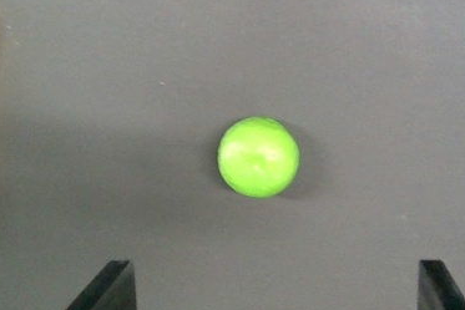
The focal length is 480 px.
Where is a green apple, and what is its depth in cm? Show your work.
Position in the image: (258, 150)
Endpoints: (218, 157), (298, 157)
Span in the image = 298 - 218 = 80 px
True span ≈ 7.4 cm
Depth = focal length × true span / span in the image = 480 × 7.4 / 80 = 44.4 cm
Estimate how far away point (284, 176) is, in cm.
44.6
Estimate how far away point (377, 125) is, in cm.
49.9
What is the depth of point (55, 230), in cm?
51.7
